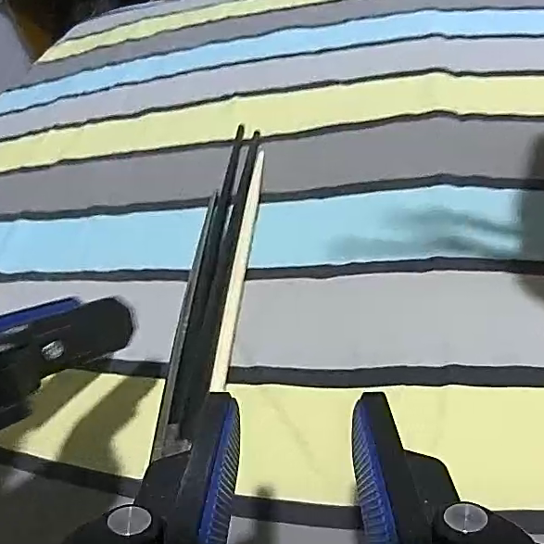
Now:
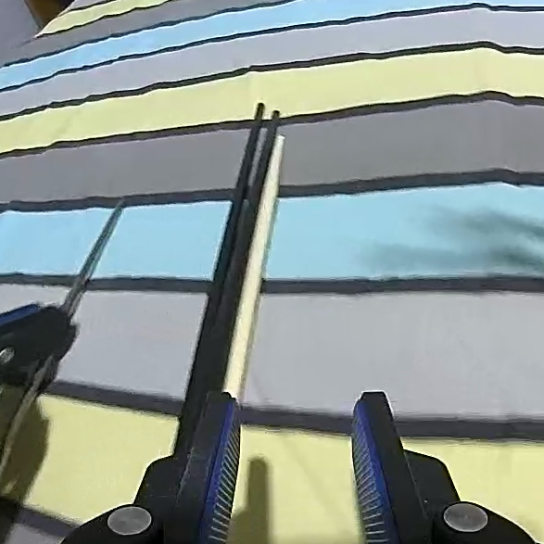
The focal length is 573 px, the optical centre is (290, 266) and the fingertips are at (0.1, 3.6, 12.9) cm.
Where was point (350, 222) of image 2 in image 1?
[319, 221]
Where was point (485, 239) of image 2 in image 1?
[431, 230]
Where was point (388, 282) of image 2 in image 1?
[349, 266]
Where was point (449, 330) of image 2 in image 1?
[399, 301]
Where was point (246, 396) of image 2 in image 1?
[234, 362]
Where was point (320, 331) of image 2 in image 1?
[293, 307]
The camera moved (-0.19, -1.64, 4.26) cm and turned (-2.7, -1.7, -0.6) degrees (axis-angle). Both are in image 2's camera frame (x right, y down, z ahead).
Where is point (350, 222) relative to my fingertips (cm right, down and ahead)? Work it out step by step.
In image 1: (319, 221)
Lens distortion: small
Without the rotation = (319, 221) rotated by (2.7, 1.7, 0.6) degrees = (337, 194)
Shift in y = 194 - 222 = -28 px
Pixels from centre = 194 - 266 = -72 px
Depth = (focal length × move down - pixels from centre × move ahead) / shift = (573 × (-1.64) - (-72) × 4.26) / (-28) = (-939.72 - (-306.72)) / (-28) = -633 / (-28) = 22.6 cm
Right of the camera = (x - centre x) × depth / focal length = (350 - 290) × 22.6 / 573 = 2.4 cm
Down from the camera = (y - centre y) × depth / focal length = (222 - 266) × 22.6 / 573 = -1.7 cm
From the fingertips = (right, down, depth) - fingertips = (2.4, -1.7, 22.6) - (0.1, 3.6, 12.9) = (2.3, -5.3, 9.7) cm
Between the fingers? no
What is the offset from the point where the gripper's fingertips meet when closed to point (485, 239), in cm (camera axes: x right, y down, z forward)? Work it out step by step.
In image 1: (431, 230)
Lens distortion: too large to triangulate
Estimated depth ≈ 19.5 cm
Right of the camera ≈ 6.9 cm
Down from the camera ≈ -1.0 cm
From the fingertips = (right, down, depth) - fingertips = (6.9, -1.0, 19.5) - (0.1, 3.6, 12.9) = (6.8, -4.6, 6.6) cm
Between the fingers? no
